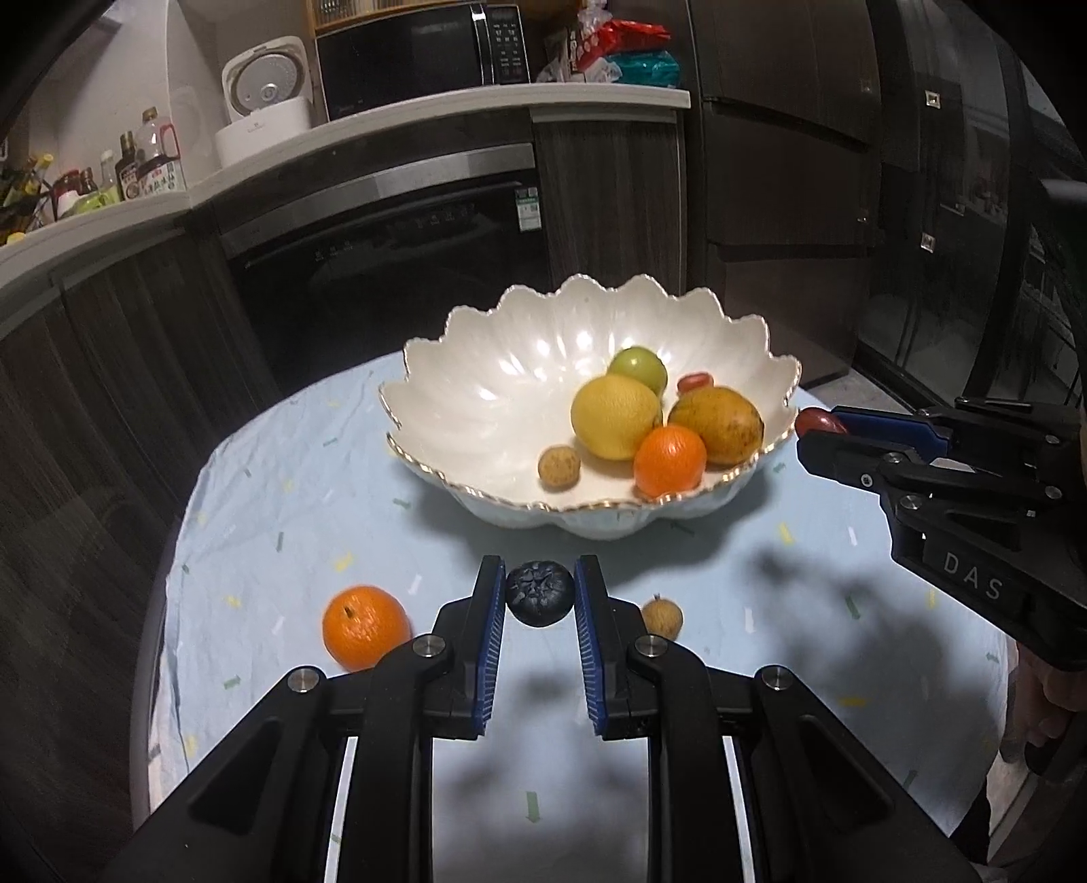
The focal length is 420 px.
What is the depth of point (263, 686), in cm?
17.6
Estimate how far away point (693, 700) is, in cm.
5.9
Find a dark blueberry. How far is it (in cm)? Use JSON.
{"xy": [539, 593], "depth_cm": 11.4}
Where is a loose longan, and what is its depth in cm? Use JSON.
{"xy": [661, 617], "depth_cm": 17.9}
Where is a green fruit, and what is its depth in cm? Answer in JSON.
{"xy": [637, 367], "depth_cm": 28.4}
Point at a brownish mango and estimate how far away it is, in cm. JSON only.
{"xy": [717, 425], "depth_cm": 23.2}
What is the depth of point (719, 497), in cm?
19.0
